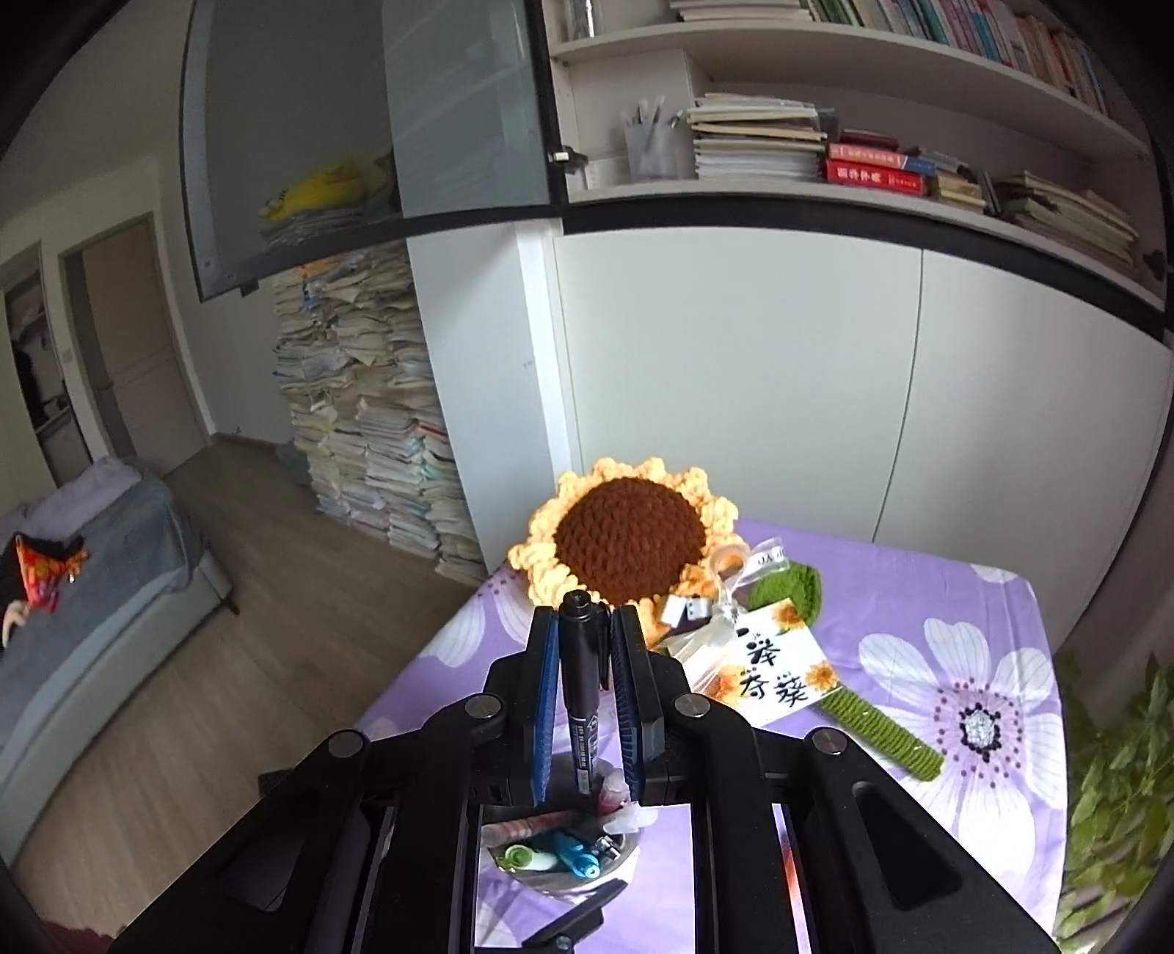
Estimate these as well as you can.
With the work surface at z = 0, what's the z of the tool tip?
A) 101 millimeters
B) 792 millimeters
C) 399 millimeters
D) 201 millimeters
D
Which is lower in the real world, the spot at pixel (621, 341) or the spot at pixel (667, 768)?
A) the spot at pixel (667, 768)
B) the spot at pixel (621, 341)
B
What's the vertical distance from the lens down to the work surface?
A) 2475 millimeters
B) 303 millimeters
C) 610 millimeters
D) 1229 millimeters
B
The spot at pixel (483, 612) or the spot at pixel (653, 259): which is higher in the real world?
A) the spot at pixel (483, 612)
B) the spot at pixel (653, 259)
B
